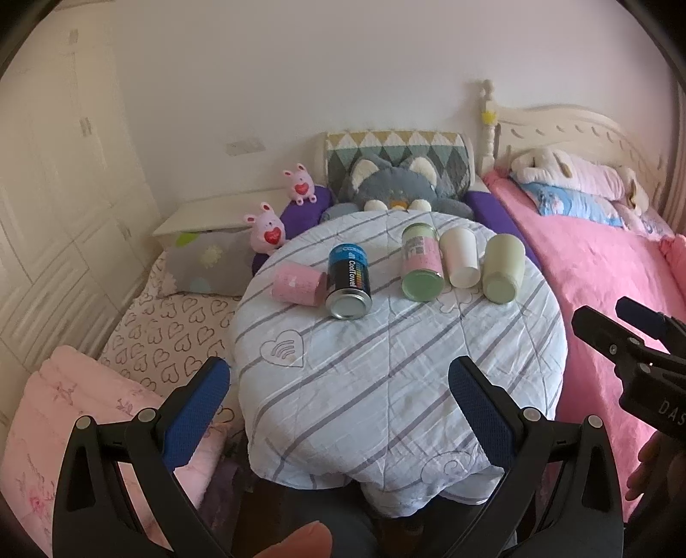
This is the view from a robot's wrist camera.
Operator: is the camera less than 2000 millimetres away from the spot at pixel (295, 76)
Robot: yep
Operator: Along the viewing direction, how far away is the spot at pixel (458, 139) in millimeters?
Robot: approximately 1015 millimetres
Operator: Which object has the greater depth, the spot at pixel (220, 375) or the spot at pixel (142, 155)?
Robot: the spot at pixel (142, 155)
